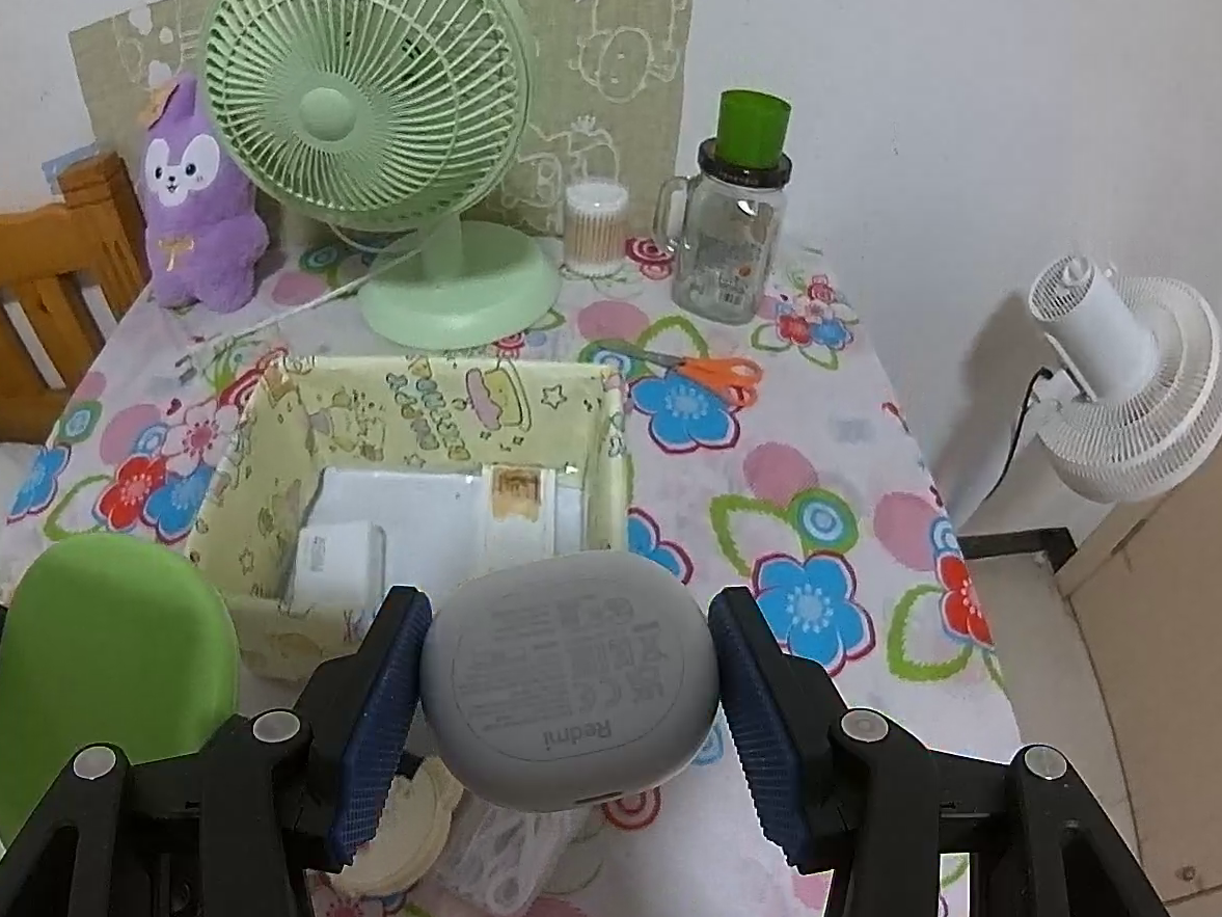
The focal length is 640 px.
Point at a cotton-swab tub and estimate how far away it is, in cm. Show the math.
Location: (596, 228)
Opposite edges: (562, 224), (627, 228)
Apparent span = sqrt((627 - 562)**2 + (228 - 224)**2) = 65 px
True span ~ 5.6 cm
Depth = focal length * true span / apparent span = 640 * 5.6 / 65 = 55.1 cm
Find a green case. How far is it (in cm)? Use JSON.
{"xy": [108, 665], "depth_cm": 10.6}
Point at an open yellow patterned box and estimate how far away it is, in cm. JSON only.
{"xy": [419, 395], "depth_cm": 34.7}
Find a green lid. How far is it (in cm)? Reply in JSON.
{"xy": [753, 131], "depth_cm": 40.3}
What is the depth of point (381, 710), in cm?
8.7
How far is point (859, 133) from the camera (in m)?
0.530
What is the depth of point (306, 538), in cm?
33.4
